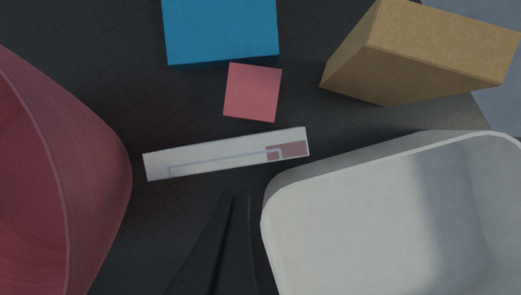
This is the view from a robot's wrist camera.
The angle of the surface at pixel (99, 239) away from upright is 18°.
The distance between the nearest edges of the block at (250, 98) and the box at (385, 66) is 3.2 centimetres.
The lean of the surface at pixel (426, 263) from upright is 90°.
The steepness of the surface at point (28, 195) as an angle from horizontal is 0°.
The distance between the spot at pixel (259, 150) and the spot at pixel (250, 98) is 4.8 centimetres.
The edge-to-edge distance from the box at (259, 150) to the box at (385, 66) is 3.9 centimetres.
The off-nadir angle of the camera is 6°.
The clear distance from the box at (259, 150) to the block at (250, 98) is 0.6 centimetres.
